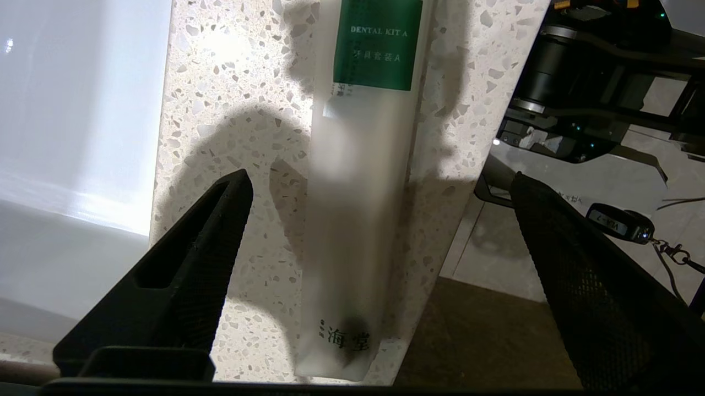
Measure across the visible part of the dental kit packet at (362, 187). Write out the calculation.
True size ~ 3.7 cm
Edges: (308, 183), (402, 191)
Apparent size = sqrt((402 - 308)**2 + (191 - 183)**2) = 94 px
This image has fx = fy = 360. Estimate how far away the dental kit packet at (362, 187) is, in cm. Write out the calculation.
Distance = focal length * true size / apparent size = 360 * 3.7 / 94 = 14.2 cm
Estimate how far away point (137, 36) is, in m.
0.258
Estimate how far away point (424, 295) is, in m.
0.162
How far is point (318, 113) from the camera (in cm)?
13.1
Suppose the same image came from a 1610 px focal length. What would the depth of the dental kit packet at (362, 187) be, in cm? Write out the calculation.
Distance = focal length * true size / apparent size = 1610 * 3.7 / 94 = 63.4 cm
